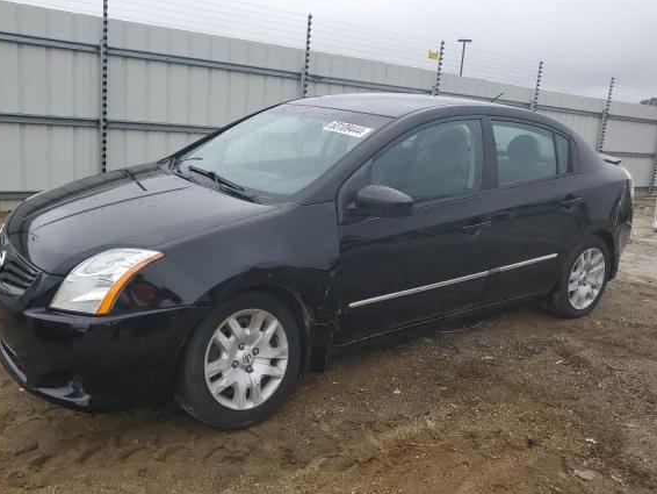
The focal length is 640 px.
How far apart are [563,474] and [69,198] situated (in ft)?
9.18

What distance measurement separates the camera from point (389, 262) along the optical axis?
135 inches

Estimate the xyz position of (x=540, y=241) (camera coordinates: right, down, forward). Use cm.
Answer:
(145, -4, 436)

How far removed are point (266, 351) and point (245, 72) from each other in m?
7.29

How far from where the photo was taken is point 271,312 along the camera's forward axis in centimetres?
300

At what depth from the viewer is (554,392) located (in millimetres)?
3712

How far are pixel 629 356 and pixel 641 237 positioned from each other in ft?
18.2

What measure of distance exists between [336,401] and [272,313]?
28.1 inches

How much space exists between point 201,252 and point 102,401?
0.75 metres

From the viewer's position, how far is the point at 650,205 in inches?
564

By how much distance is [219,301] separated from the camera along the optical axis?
280 centimetres

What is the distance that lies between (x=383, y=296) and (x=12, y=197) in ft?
20.9

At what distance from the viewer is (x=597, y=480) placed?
283cm

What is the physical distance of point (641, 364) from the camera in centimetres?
425

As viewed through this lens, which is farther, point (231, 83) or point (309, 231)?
point (231, 83)

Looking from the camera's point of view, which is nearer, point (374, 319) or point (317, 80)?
point (374, 319)

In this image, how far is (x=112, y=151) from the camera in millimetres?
8703

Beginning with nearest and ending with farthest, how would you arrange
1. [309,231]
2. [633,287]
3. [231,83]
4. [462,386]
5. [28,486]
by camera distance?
[28,486]
[309,231]
[462,386]
[633,287]
[231,83]

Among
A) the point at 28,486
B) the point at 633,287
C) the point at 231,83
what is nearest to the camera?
the point at 28,486

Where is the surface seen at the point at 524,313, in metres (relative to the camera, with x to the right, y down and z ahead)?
(1.56, 0.53, 5.08)

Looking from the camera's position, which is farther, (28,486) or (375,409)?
(375,409)

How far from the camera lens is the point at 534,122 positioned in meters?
4.52

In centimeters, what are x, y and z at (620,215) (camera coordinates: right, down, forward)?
(230, -25, 503)
